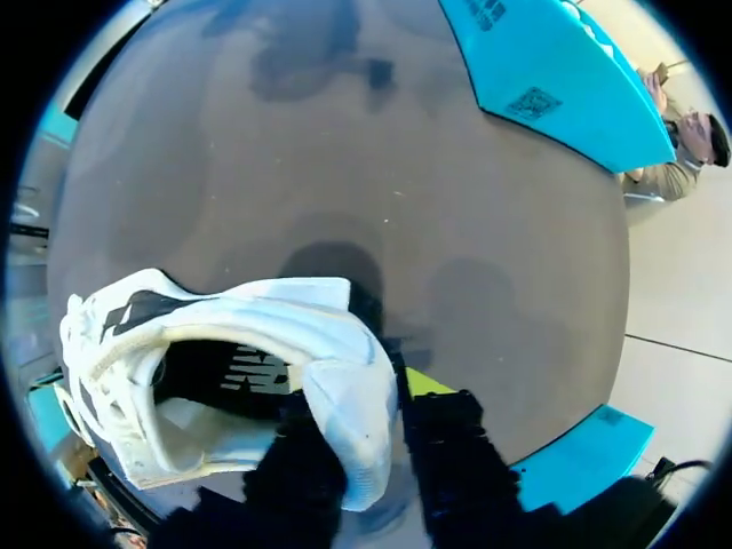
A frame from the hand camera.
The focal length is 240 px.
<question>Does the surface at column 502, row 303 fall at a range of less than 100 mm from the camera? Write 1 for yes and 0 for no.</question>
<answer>0</answer>
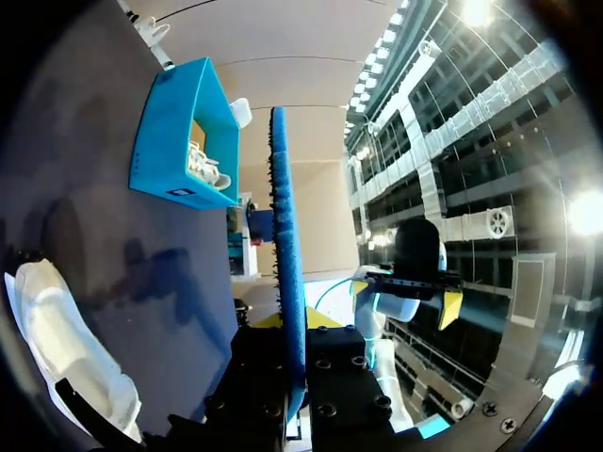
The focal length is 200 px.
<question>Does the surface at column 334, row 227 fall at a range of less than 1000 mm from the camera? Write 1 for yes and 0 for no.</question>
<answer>0</answer>
